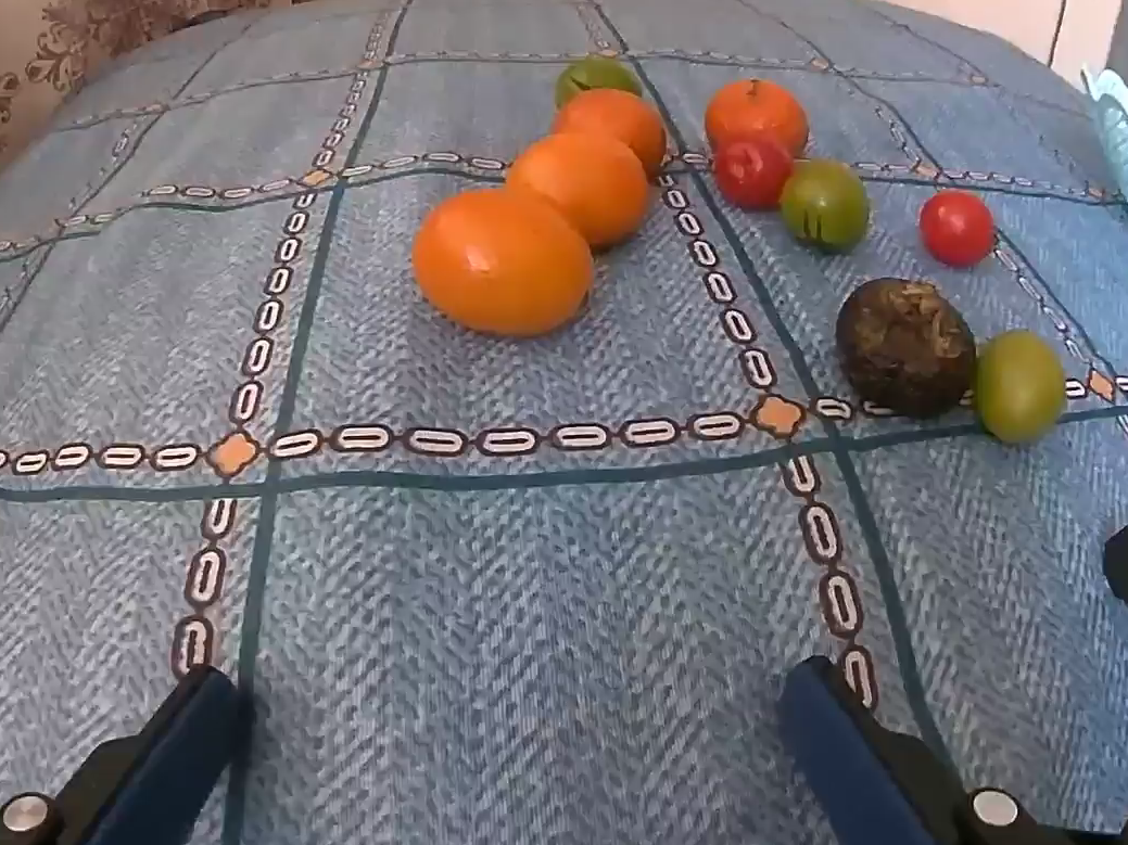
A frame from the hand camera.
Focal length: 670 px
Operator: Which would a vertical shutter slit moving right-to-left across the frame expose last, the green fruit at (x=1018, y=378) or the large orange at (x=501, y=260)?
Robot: the large orange
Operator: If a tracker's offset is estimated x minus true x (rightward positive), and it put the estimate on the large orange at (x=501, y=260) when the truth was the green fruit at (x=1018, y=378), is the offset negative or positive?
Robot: negative
